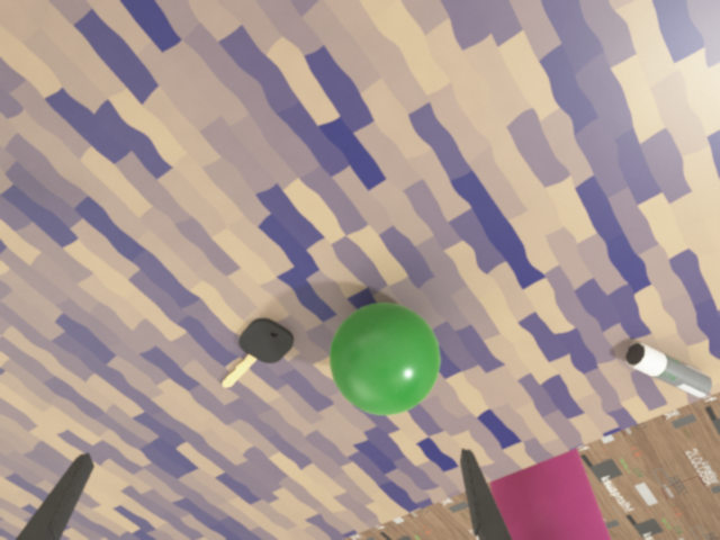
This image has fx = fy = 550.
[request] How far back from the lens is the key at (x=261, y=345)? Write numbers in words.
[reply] Twelve inches
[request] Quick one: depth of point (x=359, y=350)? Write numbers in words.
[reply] Ten inches
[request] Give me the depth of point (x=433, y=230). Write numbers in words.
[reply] Eleven inches
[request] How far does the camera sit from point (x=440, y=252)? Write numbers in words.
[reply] Eleven inches
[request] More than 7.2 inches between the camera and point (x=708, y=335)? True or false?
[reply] True
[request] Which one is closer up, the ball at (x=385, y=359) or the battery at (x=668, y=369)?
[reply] The ball
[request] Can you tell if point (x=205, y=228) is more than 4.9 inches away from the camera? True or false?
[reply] True
